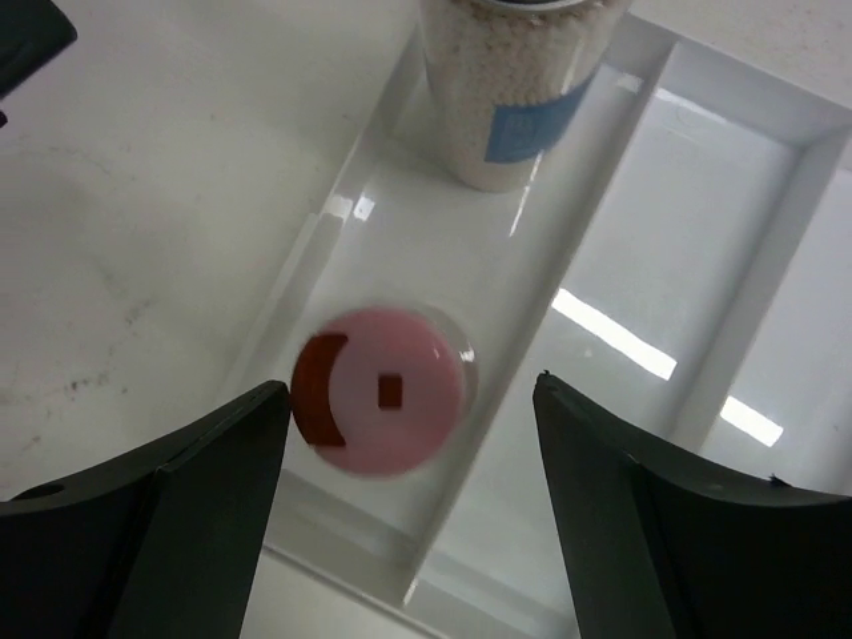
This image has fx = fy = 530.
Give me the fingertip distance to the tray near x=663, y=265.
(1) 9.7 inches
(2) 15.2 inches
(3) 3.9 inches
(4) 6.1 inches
4
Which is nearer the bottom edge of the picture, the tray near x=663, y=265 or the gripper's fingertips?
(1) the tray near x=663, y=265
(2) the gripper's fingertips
2
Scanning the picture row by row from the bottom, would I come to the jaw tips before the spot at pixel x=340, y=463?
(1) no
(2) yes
1
